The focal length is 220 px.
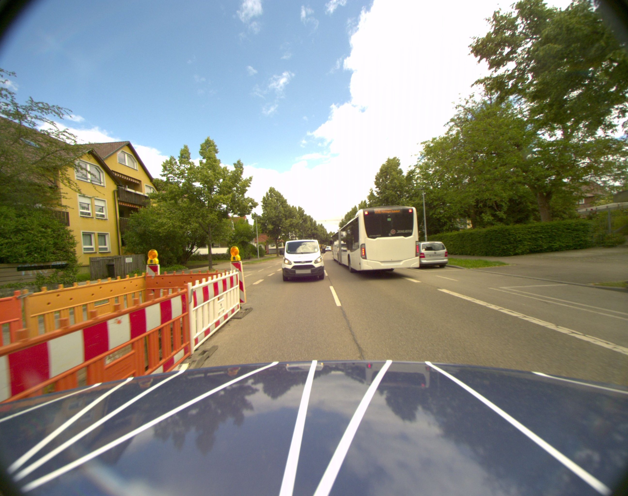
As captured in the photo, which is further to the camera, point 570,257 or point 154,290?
point 570,257

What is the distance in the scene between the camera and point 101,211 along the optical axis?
18405mm

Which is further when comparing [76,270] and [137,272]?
[137,272]

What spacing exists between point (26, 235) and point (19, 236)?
1.02ft

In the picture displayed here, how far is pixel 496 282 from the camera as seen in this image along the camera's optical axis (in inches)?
331

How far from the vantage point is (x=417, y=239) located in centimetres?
836

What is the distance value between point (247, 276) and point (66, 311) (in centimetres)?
1059

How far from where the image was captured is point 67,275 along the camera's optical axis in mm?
9723

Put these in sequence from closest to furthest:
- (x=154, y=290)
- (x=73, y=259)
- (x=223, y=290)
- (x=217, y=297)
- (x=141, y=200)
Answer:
1. (x=217, y=297)
2. (x=223, y=290)
3. (x=154, y=290)
4. (x=73, y=259)
5. (x=141, y=200)

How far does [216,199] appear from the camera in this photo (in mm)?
14041

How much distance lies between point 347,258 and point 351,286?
4.40 metres

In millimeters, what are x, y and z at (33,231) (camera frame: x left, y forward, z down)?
(10864, 8498, -713)

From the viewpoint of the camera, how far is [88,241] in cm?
1710

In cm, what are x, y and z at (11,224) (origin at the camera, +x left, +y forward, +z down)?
(1131, 820, -96)

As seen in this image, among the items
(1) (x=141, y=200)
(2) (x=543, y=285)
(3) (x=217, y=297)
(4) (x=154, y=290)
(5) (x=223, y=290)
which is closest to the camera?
(3) (x=217, y=297)

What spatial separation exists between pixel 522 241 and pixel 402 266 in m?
12.8

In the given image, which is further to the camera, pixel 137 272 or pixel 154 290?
pixel 137 272

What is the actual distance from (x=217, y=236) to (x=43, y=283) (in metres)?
14.9

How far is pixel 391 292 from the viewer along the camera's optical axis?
760 centimetres

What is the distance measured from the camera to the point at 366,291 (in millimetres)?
7945

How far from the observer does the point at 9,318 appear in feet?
9.79

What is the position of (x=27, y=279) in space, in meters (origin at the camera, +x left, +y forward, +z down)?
(10.99, 8.43, 1.12)

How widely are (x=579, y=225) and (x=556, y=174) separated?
401 centimetres
